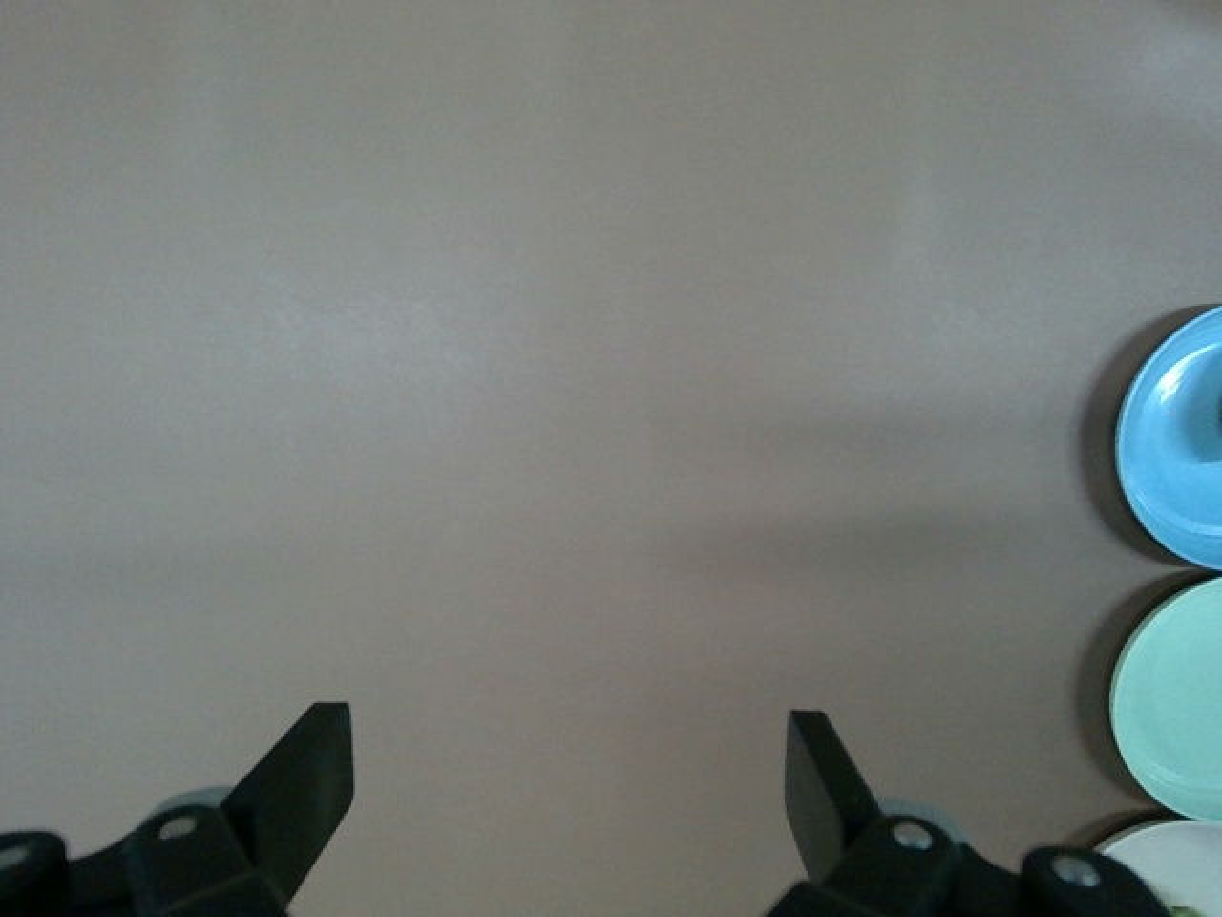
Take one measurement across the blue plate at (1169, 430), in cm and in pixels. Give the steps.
Real size ≈ 15.4 cm
Opposite edges: (1169, 337), (1169, 549)
Size in pixels = 549 − 337 = 212 px
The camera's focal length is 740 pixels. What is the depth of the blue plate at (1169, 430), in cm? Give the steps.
Distance from the camera = focal length × real size / size in pixels = 740 × 15.4 / 212 = 53.8 cm
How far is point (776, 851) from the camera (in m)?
0.589
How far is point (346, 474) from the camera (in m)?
0.553
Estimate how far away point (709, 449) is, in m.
0.551
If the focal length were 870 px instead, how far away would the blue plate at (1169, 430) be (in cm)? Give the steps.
Distance from the camera = focal length × real size / size in pixels = 870 × 15.4 / 212 = 63.2 cm
